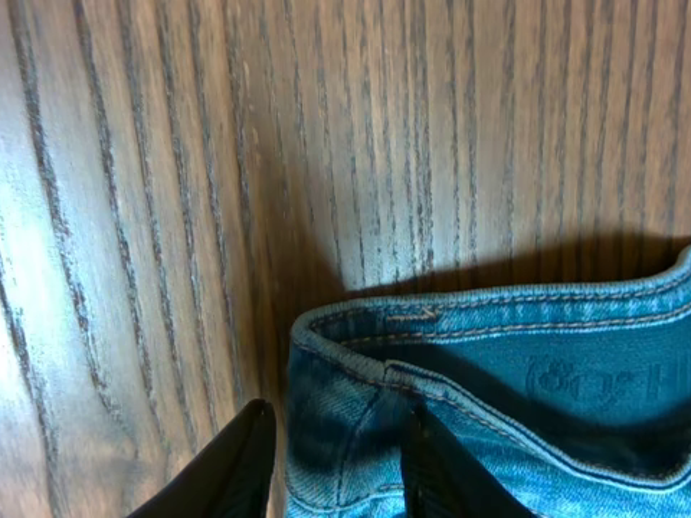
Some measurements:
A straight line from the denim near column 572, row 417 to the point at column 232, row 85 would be 0.106 m long.
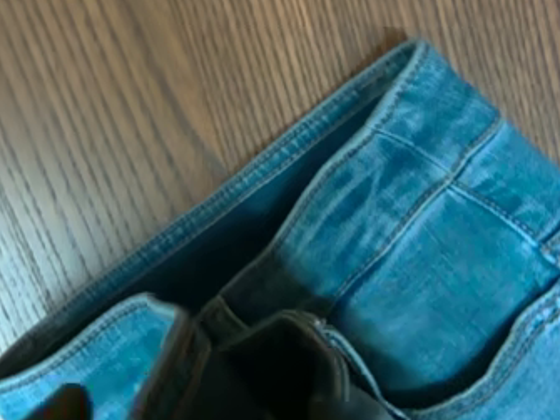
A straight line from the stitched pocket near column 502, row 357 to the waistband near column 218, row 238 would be 0.118 m long.
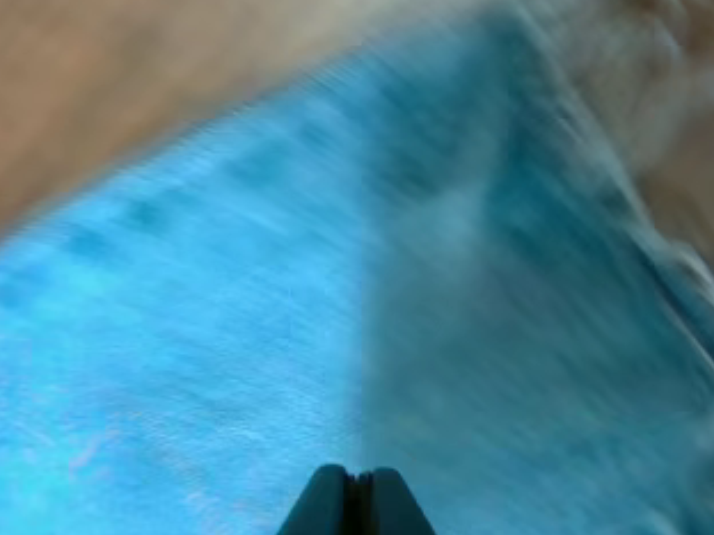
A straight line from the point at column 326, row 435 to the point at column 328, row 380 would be 0.014 m long.
